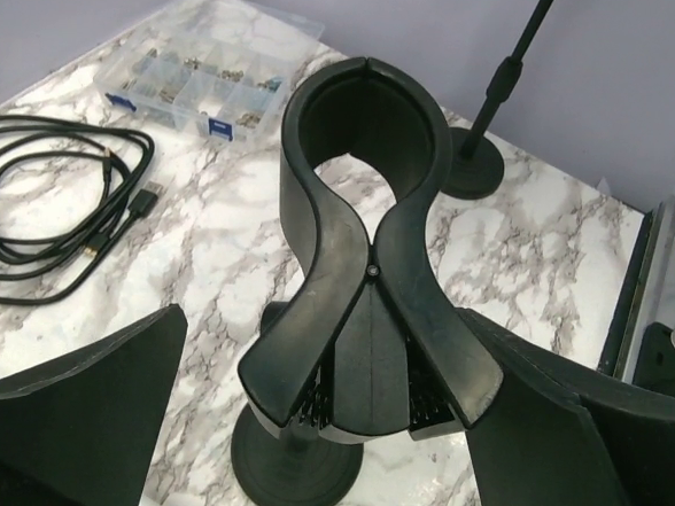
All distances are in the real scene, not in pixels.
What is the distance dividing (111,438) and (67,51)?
0.618 meters

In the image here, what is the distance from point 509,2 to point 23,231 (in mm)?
589

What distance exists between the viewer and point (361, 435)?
93 mm

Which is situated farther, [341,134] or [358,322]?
[341,134]

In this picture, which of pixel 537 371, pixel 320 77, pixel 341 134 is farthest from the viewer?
pixel 341 134

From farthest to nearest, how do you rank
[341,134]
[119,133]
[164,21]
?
[164,21]
[119,133]
[341,134]

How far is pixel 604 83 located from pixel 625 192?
0.535 feet

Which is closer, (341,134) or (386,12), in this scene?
(341,134)

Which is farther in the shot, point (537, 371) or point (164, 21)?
point (164, 21)

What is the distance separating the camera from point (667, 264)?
0.535 m

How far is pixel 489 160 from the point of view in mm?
563

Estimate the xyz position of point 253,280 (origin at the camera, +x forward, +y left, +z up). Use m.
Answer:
(0.448, 0.084, -0.028)

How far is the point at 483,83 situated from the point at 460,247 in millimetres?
261

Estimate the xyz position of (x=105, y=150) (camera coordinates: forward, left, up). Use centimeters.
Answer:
(48.8, 25.3, 11.1)

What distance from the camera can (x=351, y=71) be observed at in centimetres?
12.4

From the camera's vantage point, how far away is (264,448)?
0.359m

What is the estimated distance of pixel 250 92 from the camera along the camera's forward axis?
0.537 metres

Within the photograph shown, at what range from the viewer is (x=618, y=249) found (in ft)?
1.762

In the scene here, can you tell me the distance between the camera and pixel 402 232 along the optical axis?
107mm

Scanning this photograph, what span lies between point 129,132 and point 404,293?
0.500m

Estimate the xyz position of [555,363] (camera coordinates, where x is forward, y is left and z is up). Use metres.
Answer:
(0.095, -0.046, -0.023)

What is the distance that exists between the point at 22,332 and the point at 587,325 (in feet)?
1.810

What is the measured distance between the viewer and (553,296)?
1.606 ft
